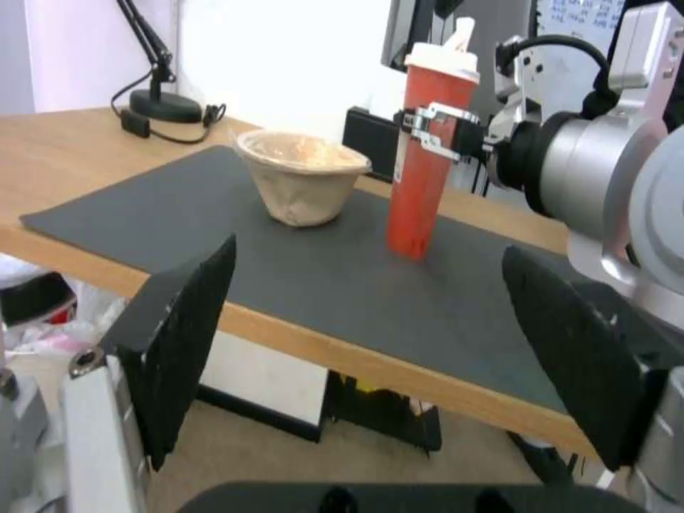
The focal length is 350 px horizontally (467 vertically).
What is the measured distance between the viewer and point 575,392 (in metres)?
0.096

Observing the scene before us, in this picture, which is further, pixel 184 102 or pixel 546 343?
pixel 184 102

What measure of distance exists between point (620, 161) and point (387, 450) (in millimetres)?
1191

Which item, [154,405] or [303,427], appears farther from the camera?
[303,427]

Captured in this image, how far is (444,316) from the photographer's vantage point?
1.165ft

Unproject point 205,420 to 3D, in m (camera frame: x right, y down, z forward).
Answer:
(-0.472, 0.422, 1.197)

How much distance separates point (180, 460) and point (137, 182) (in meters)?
0.888

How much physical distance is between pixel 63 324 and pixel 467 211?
3.193 feet

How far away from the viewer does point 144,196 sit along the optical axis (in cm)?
39.7

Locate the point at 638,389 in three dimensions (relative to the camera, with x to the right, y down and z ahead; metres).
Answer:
(0.066, 0.022, 0.076)

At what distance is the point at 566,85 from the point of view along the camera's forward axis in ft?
8.076

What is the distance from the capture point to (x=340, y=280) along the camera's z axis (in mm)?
364

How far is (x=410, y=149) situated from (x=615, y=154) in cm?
19.3

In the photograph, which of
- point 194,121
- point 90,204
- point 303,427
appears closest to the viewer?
point 90,204

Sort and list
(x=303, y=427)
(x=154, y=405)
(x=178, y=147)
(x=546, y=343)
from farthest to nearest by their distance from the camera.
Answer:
1. (x=303, y=427)
2. (x=178, y=147)
3. (x=546, y=343)
4. (x=154, y=405)

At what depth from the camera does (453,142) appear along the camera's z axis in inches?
13.55

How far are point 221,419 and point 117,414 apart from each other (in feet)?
4.180

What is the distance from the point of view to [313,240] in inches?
16.58

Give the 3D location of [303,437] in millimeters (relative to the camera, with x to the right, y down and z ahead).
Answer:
(-134, 478, 1236)

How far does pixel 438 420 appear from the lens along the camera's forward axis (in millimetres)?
1396

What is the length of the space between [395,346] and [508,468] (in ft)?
4.448

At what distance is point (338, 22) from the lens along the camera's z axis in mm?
824

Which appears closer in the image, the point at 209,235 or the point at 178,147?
the point at 209,235
